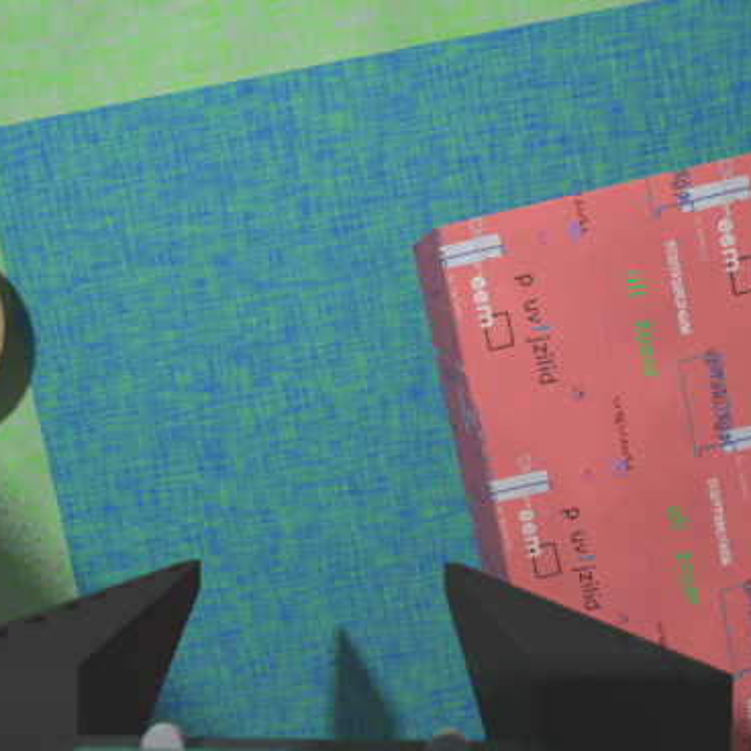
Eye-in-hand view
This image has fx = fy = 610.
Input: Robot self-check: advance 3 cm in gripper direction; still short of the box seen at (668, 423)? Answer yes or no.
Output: yes
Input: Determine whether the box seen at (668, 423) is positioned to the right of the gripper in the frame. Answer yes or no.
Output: yes
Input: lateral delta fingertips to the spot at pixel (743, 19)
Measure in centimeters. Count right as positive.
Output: +17.5
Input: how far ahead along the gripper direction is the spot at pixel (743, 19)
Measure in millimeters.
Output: 118
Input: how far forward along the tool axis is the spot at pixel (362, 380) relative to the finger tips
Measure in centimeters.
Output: 13.1
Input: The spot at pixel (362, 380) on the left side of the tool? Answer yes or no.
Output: no
